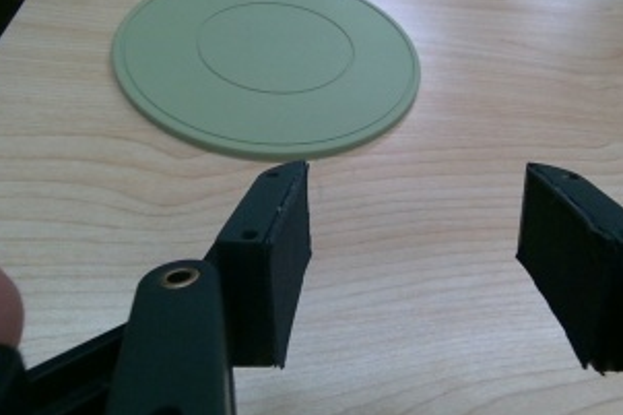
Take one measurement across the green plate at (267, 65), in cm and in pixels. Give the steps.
Physical size ~ 15.3 cm
Opposite edges: (114, 66), (417, 66)
Size in pixels = 417 - 114 = 303 px
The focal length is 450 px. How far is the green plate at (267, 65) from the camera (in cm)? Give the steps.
Depth = focal length * physical size / size in pixels = 450 * 15.3 / 303 = 22.7 cm
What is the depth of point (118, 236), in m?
0.160
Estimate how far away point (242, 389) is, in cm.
13.5
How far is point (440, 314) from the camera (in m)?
0.163
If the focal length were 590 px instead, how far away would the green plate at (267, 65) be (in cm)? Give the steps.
Depth = focal length * physical size / size in pixels = 590 * 15.3 / 303 = 29.8 cm
